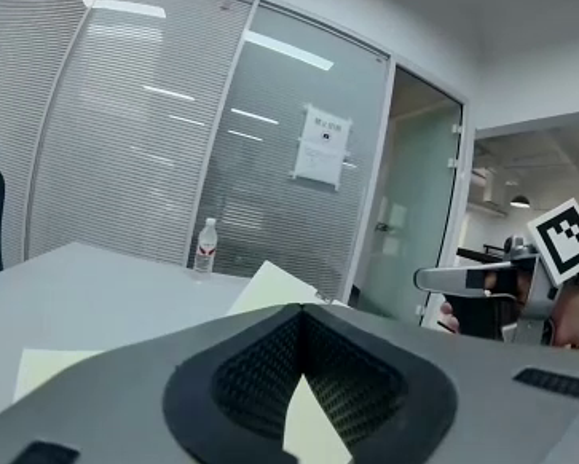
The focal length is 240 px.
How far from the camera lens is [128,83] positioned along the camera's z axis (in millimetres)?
1070

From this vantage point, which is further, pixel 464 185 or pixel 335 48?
pixel 464 185

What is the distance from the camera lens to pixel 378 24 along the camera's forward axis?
4.468 ft

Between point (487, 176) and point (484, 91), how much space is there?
1585 mm

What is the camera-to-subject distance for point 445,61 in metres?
1.575

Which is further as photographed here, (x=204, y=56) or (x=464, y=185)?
(x=464, y=185)

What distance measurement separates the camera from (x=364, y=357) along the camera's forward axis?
7.4 cm

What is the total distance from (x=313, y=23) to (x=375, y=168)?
1.106 metres

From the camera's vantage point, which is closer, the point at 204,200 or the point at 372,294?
the point at 204,200

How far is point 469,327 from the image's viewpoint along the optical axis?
22.3 centimetres

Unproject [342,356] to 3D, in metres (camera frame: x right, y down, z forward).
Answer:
(0.019, 0.047, 0.086)

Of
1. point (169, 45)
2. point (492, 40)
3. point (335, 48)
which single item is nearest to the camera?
point (169, 45)

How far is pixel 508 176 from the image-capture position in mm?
2695

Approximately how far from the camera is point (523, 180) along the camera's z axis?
271.3 cm

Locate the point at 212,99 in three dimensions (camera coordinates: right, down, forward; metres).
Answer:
(-0.450, -0.742, 1.210)

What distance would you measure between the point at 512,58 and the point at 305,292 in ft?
9.190

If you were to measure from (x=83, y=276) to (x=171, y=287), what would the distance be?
0.265 m

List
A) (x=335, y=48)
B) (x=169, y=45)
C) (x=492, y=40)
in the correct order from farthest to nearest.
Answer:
(x=492, y=40) → (x=335, y=48) → (x=169, y=45)

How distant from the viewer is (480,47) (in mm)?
1650

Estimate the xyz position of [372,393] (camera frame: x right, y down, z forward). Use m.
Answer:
(0.025, 0.052, 0.070)

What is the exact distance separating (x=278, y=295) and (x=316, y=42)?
161.8 centimetres

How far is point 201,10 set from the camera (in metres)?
1.066

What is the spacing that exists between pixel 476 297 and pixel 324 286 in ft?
4.787
